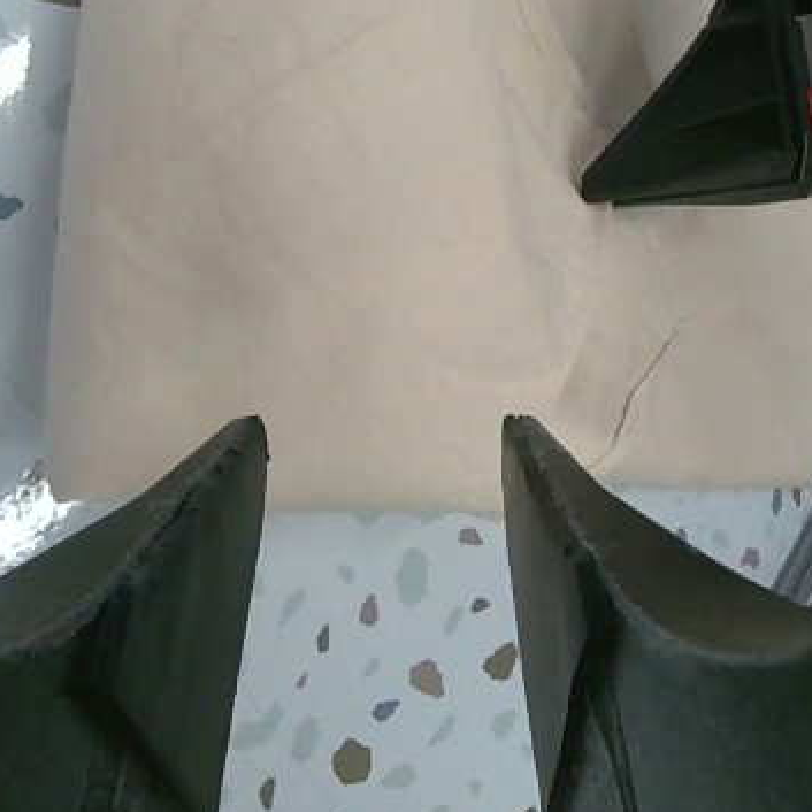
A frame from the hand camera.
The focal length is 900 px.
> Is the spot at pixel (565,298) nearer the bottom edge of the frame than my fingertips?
no
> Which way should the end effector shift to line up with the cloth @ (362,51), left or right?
left
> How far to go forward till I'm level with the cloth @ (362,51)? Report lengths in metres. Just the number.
0.150
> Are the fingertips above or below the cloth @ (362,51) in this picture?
below
